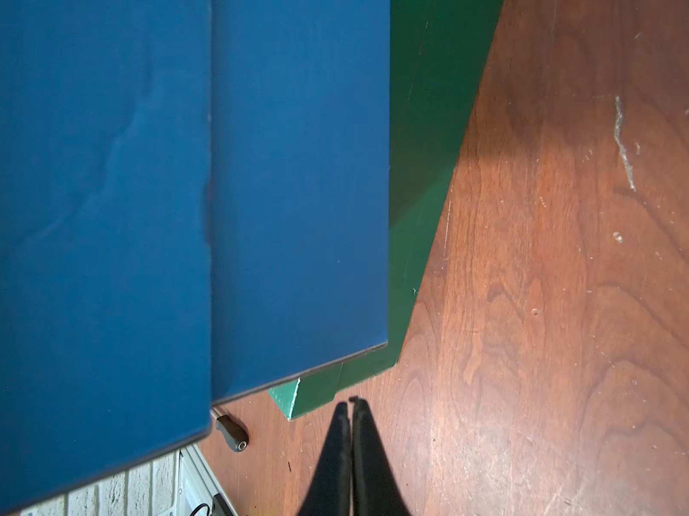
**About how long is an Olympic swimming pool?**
An Olympic swimming pool is 50 metres long.

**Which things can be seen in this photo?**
In view are blue and green cardboard boxes, a reddish-brown wood surface, a dark gripper, a black-handled object and a white brick-patterned area.

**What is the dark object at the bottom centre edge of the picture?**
It is the pair of dark, pointed fingers of the gripper.

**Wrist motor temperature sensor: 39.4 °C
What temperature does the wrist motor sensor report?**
39.4 °C

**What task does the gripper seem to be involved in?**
Handling or stacking boxes

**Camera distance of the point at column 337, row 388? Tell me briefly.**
I'd estimate 21.2 cm.

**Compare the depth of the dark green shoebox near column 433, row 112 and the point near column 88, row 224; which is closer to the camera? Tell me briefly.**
The point near column 88, row 224 is closest.

